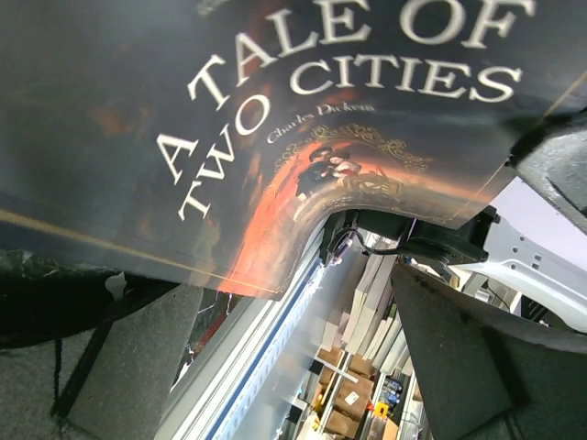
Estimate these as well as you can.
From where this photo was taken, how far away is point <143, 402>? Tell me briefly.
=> Approximately 106 mm.
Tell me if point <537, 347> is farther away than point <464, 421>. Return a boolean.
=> false
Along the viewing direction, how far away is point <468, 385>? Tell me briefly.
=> Roughly 85 mm.
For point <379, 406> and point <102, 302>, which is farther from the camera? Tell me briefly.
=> Probably point <379, 406>.
